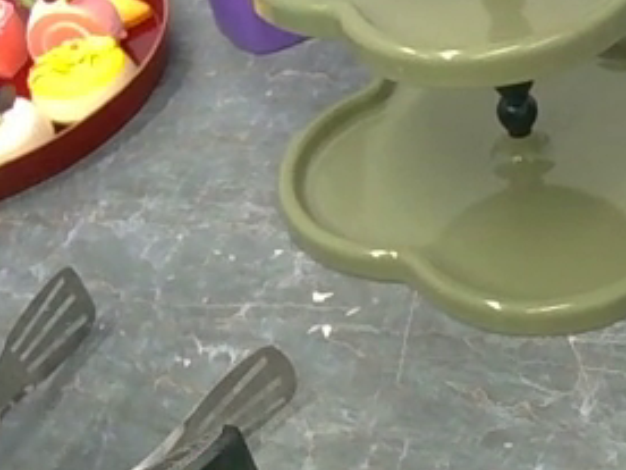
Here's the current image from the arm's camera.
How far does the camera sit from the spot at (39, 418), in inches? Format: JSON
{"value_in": 20.5}

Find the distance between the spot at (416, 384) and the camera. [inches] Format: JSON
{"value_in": 18.6}

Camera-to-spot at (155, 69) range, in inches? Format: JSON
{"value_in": 27.8}

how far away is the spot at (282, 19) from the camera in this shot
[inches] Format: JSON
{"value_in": 18.6}

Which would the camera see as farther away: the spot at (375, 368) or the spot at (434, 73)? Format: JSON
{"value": "spot at (375, 368)"}

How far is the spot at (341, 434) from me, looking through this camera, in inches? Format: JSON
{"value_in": 18.2}

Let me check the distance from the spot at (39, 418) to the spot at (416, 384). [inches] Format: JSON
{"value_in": 7.4}

